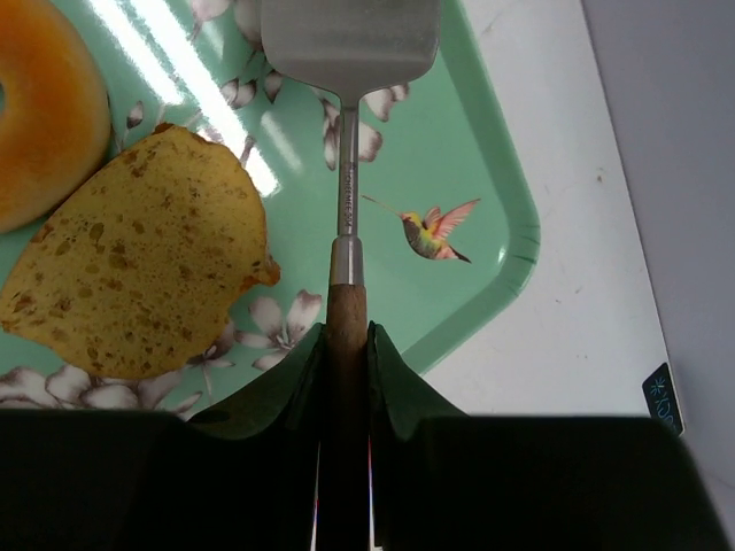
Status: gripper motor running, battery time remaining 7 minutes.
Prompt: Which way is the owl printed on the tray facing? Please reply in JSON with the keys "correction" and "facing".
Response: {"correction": "The bird printed on the tray is a hummingbird, not an owl.", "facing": "left"}

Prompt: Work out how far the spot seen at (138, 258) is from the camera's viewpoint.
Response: Its depth is about 0.183 m.

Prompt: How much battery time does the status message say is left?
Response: The status message says 7 minutes of battery time remain.

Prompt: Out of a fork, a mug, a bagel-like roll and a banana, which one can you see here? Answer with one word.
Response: Roll

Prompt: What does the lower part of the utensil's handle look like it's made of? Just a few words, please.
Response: Brown wood

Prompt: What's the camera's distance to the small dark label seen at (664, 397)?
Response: I'd estimate 0.431 m.

